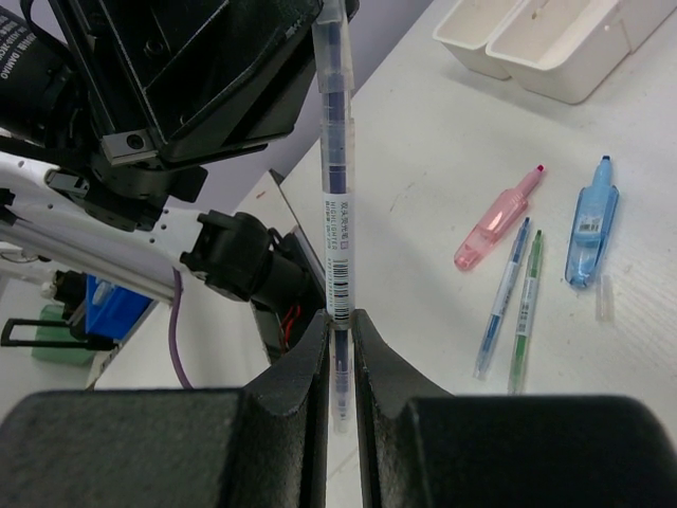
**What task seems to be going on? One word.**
Sorting

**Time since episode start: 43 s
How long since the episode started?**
43 seconds

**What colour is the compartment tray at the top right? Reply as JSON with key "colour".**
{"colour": "white"}

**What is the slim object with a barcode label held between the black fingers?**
a highlighter pen

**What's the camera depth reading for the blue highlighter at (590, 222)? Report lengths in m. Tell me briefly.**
0.311 m, roughly.

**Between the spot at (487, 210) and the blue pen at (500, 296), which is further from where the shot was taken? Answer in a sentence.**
The spot at (487, 210) is farther.

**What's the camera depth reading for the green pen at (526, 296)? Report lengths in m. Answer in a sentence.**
The camera is 0.327 m from the green pen at (526, 296).

